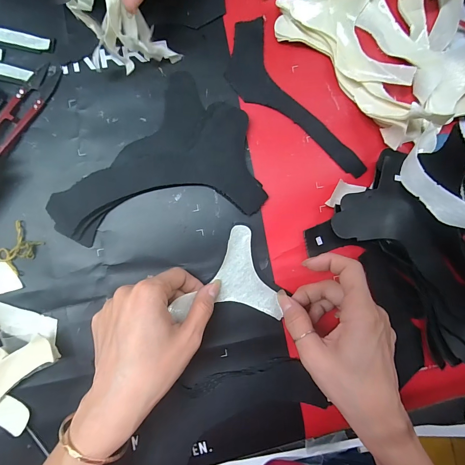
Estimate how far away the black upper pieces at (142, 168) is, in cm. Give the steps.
Endpoints: (46, 203), (247, 164)
Real size ≈ 19.1 cm
Apparent size = √((247 − 46)² + (203 − 164)²) = 205 px
Focal length ≈ 290 px
Distance from the camera = focal length × real size / apparent size = 290 × 19.1 / 205 = 27.0 cm
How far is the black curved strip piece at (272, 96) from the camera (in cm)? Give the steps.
Endpoints: (247, 21), (357, 178)
Real size ≈ 18.9 cm
Apparent size = √((357 − 247)² + (178 − 21)²) = 192 px
Distance from the camera = focal length × real size / apparent size = 290 × 18.9 / 192 = 28.5 cm
